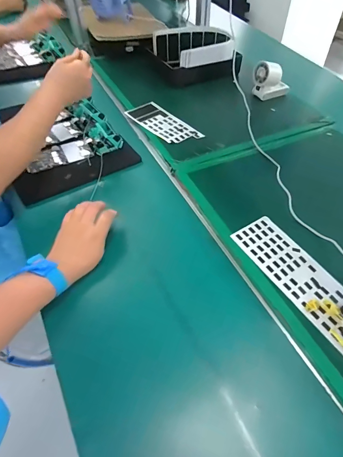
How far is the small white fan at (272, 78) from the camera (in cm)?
81.9
